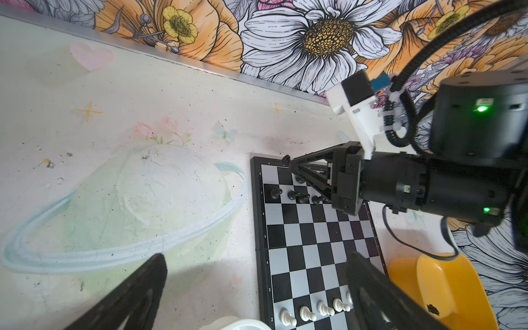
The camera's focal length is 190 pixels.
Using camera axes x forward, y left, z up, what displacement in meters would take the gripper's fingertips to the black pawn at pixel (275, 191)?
(0.225, -0.032, -0.002)
